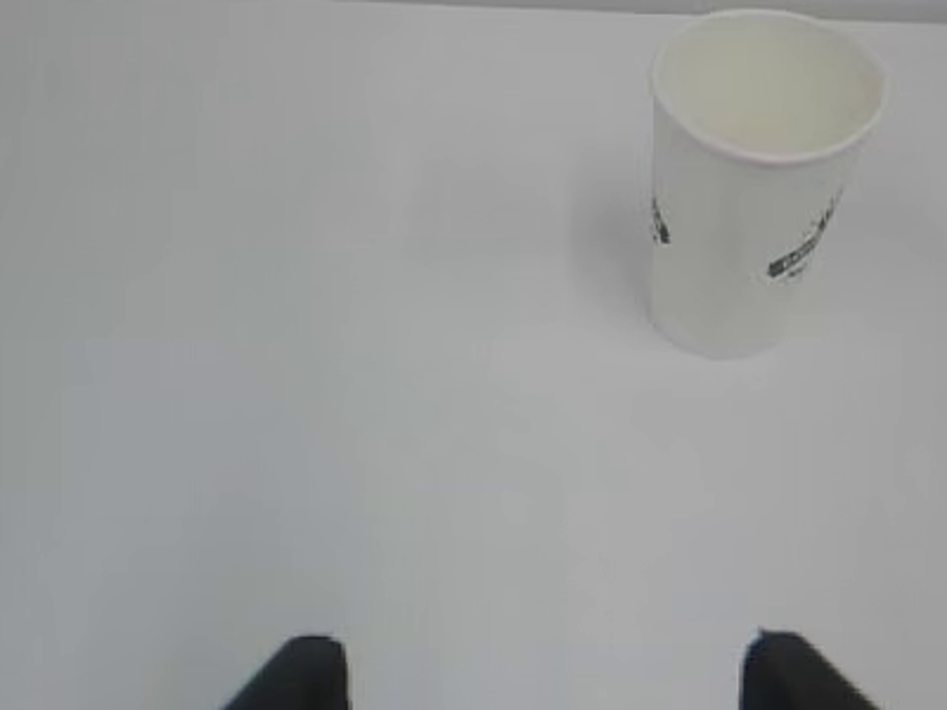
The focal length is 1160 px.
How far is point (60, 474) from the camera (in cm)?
43.4
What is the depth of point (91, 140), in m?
0.557
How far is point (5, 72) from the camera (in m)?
0.589
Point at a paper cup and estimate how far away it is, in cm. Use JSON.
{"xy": [758, 185], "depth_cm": 39.7}
